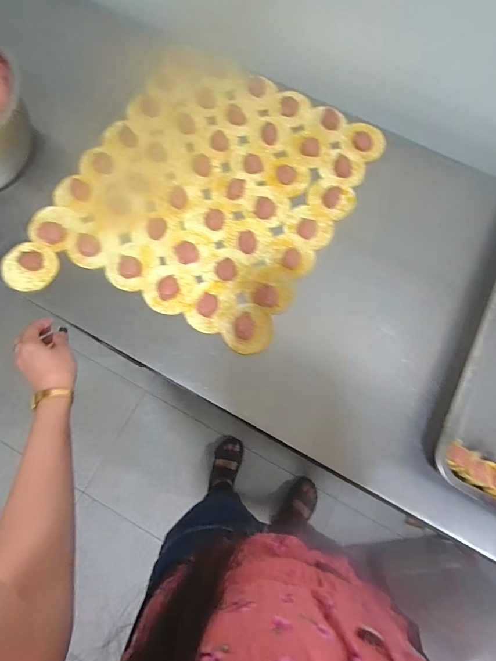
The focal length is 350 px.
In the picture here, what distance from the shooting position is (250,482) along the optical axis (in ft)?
3.99

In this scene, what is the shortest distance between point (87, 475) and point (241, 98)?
1181mm

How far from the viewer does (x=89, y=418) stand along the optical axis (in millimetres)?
1198

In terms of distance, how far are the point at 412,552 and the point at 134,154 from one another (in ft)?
4.31

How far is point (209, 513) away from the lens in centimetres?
56.4

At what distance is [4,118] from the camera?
515 mm

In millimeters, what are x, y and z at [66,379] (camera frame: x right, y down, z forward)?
(-229, 61, 436)

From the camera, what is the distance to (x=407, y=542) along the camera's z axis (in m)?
1.08

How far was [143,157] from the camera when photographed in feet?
2.02

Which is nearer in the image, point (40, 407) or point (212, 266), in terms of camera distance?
point (40, 407)

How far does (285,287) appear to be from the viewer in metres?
0.56

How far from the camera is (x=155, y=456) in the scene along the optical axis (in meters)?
1.22

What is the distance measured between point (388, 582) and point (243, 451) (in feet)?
1.96

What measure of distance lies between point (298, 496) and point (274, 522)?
0.12 m

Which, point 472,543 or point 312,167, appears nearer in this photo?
point 472,543

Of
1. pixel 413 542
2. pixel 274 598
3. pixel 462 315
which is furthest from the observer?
pixel 413 542

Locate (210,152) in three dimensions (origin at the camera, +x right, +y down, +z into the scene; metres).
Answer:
(-0.068, -0.323, 0.627)

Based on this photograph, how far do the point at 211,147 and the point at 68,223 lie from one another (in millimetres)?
283

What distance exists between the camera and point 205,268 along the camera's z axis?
0.57 m

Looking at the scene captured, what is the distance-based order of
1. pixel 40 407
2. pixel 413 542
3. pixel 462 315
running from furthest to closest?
1. pixel 413 542
2. pixel 462 315
3. pixel 40 407

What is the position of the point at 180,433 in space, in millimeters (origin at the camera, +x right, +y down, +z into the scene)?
(-240, 366, 1233)

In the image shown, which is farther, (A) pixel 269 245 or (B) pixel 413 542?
(B) pixel 413 542

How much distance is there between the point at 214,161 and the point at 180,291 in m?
0.26
